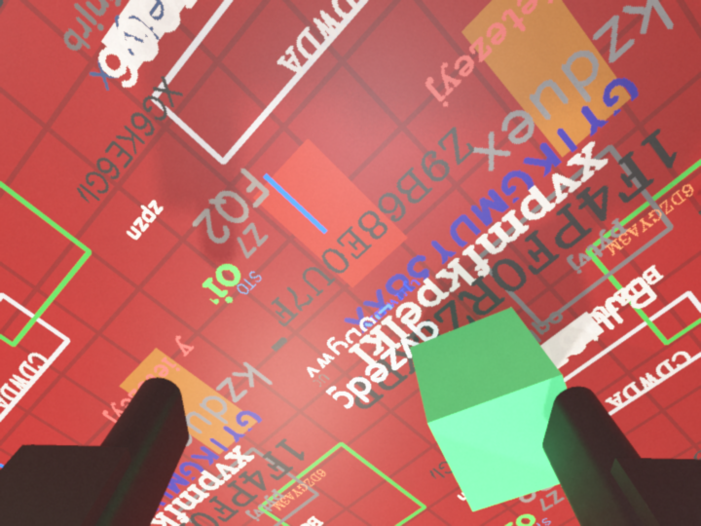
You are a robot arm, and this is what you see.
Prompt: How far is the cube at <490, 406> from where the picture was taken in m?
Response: About 0.112 m.

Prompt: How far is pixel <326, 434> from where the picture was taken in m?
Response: About 0.163 m.

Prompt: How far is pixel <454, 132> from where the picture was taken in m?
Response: About 0.122 m.

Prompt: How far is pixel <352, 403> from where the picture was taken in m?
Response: About 0.157 m.

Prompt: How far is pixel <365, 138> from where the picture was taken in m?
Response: About 0.123 m.

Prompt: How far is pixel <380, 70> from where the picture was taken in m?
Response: About 0.116 m.

